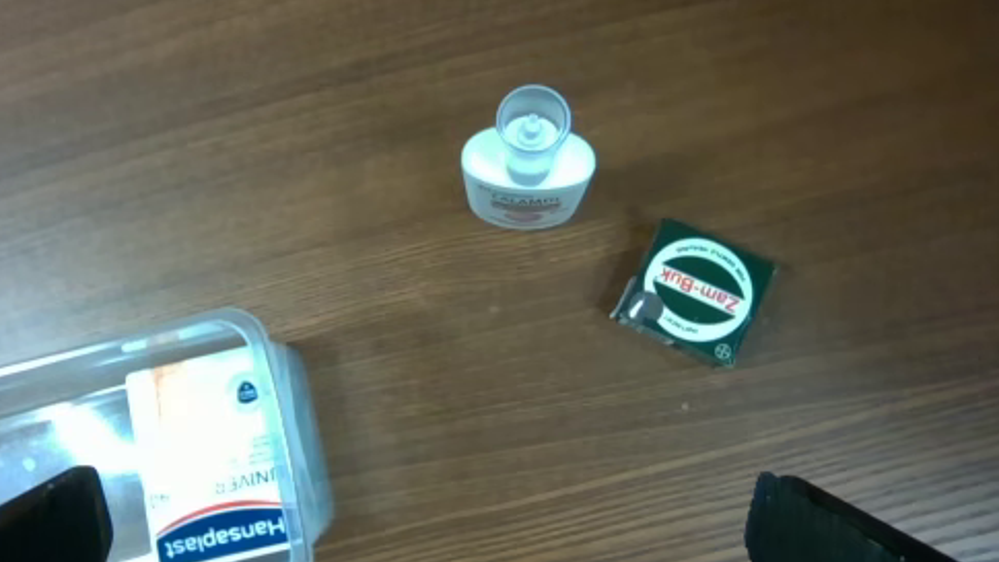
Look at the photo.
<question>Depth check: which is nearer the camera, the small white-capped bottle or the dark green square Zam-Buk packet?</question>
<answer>The small white-capped bottle.</answer>
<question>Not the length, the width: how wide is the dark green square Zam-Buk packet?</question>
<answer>6.2 cm.</answer>
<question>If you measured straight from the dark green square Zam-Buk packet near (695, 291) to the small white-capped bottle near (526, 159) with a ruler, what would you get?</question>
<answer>13.6 cm.</answer>
